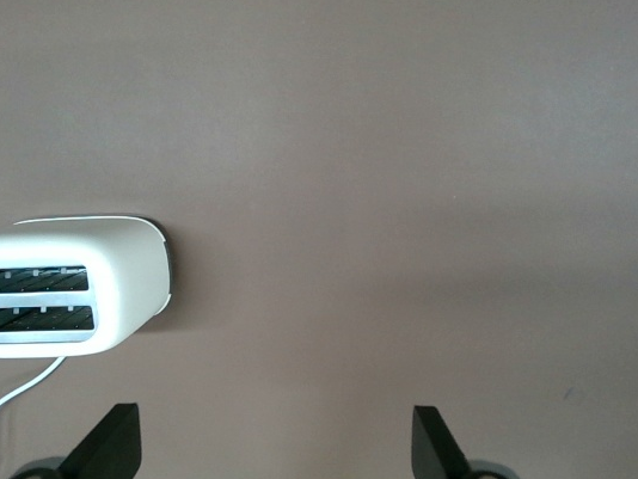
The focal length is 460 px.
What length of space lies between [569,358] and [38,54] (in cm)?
79.3

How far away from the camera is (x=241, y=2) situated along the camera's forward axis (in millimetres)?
560

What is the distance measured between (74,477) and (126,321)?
0.392 m

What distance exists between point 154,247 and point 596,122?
56.1cm

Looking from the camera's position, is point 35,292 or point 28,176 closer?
point 35,292

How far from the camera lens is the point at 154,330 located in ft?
2.052

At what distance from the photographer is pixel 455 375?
0.631 metres

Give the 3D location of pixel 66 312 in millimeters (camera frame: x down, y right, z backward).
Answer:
(84, -291, -518)

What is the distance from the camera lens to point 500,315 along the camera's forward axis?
61.8cm

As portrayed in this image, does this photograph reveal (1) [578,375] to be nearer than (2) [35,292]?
No

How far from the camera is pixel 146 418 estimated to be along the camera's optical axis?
64.7 centimetres

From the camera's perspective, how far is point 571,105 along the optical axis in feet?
1.889

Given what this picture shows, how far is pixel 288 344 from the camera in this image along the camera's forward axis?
2.057 ft

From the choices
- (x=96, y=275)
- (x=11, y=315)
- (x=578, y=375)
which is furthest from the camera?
(x=578, y=375)

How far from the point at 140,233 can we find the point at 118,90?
0.612 feet

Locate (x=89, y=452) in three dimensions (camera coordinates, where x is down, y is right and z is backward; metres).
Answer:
(0.055, -0.059, -0.115)

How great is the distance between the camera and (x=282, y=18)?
0.563 metres

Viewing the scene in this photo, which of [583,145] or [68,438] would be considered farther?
[68,438]

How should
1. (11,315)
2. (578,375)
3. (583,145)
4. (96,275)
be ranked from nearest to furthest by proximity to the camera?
(96,275) → (11,315) → (583,145) → (578,375)

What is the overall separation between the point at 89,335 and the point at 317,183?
31.6 cm

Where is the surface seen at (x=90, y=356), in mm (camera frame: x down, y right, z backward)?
(165, -322, -633)

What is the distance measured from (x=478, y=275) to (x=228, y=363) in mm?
357

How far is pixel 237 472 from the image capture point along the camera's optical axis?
658mm
